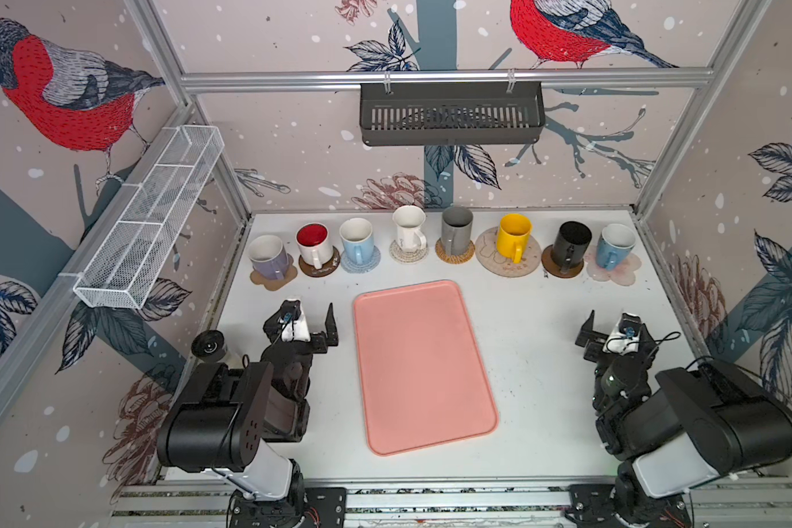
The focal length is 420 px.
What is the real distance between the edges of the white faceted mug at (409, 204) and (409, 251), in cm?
12.2
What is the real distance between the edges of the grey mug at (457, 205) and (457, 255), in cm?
13.0
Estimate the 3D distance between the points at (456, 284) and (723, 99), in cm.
74.9
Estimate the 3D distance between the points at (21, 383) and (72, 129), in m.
0.40
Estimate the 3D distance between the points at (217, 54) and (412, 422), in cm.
88.9
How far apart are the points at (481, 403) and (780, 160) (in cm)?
73.1
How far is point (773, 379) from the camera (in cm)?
79.8
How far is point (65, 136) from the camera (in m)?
0.67
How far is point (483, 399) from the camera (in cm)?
87.9
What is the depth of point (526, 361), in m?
0.93
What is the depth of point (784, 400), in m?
0.78
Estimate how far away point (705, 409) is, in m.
0.48
